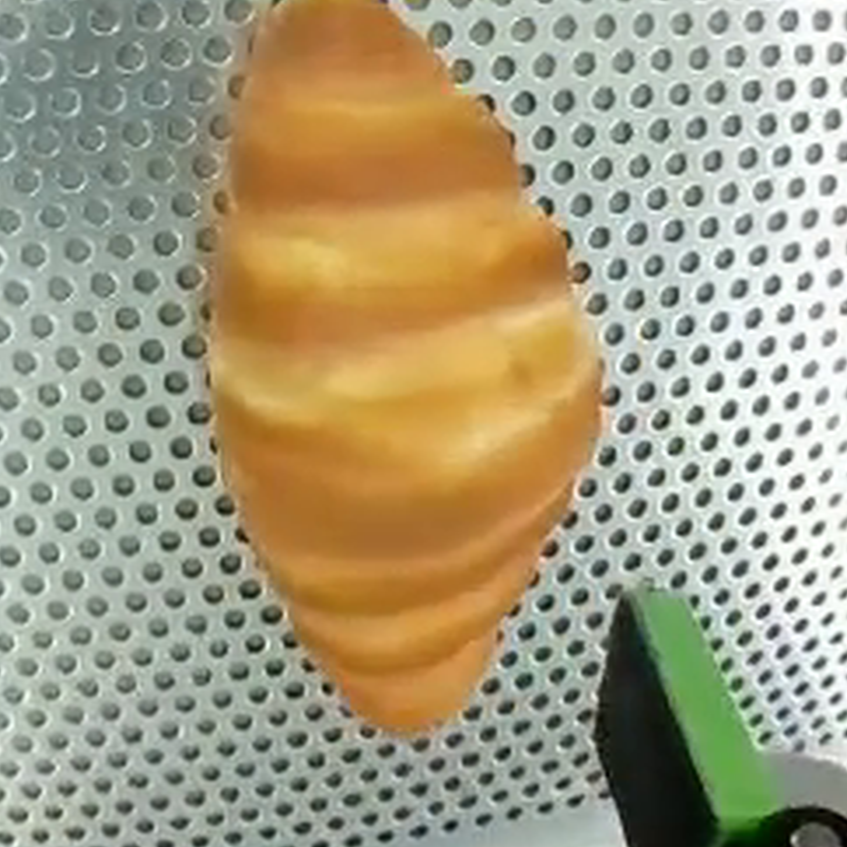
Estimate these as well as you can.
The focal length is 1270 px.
Operator: For a two-finger grasp, how wide is the bread at x=404, y=358 in millimeters? Digits only.
Robot: 65
